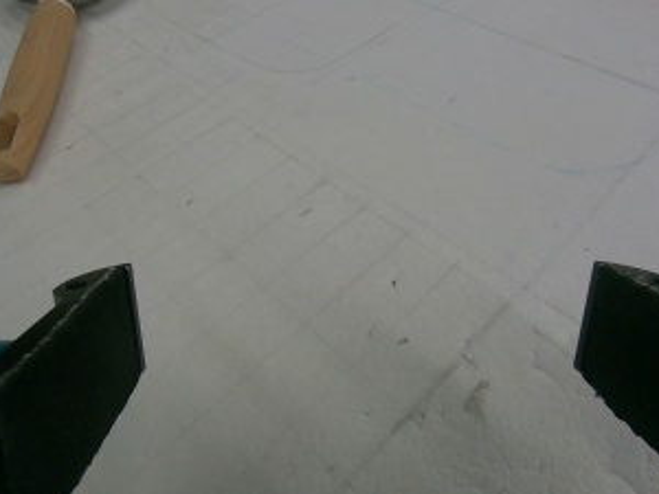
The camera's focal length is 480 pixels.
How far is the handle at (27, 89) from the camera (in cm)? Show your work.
Real size ≈ 2.2 cm
Opposite edges: (5, 82), (53, 98)
Size in pixels = √((53 − 5)² + (98 − 82)²) = 51 px
Depth = focal length × real size / size in pixels = 480 × 2.2 / 51 = 20.7 cm
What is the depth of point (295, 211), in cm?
17.2
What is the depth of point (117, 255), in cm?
16.6
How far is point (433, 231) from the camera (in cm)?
16.2
